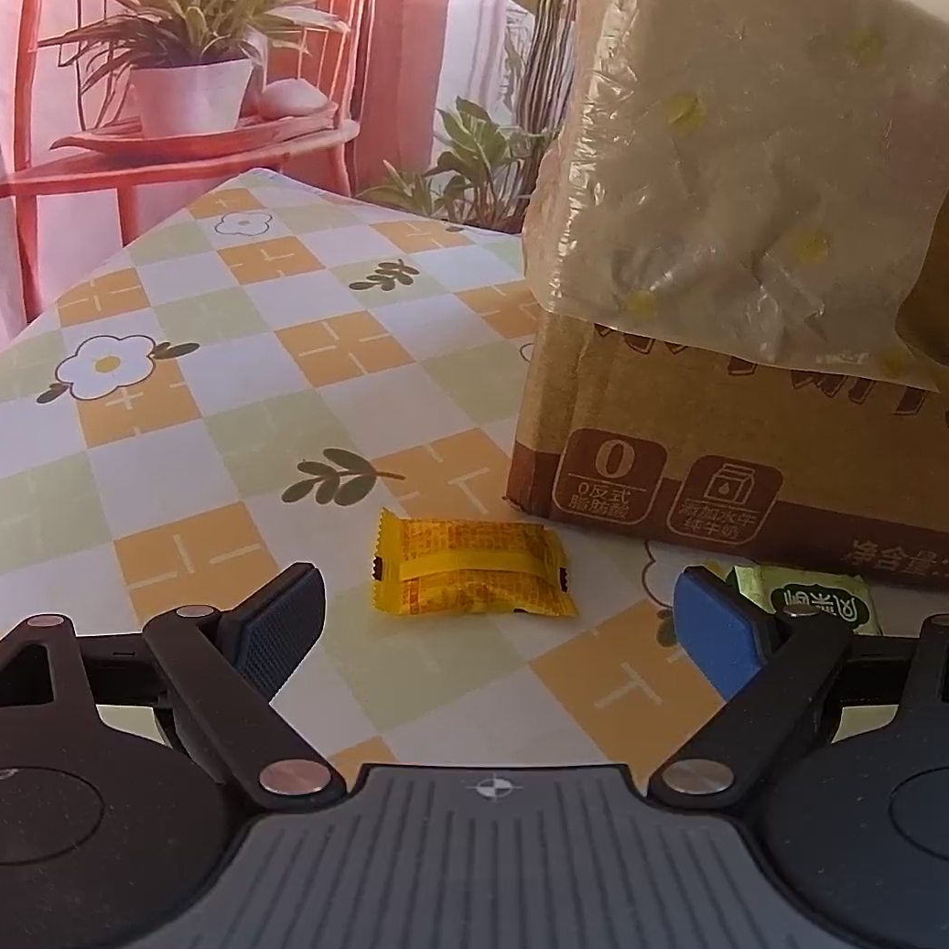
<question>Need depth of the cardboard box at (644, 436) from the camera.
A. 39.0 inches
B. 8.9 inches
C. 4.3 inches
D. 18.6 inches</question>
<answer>B. 8.9 inches</answer>
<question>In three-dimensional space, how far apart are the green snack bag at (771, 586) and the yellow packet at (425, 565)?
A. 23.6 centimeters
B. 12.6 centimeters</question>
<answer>B. 12.6 centimeters</answer>
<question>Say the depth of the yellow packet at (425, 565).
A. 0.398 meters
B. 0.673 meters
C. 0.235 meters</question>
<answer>C. 0.235 meters</answer>
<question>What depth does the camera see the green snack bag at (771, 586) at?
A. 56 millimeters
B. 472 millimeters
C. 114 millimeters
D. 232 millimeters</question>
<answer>D. 232 millimeters</answer>
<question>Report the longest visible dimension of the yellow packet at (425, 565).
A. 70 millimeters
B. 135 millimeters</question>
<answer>A. 70 millimeters</answer>
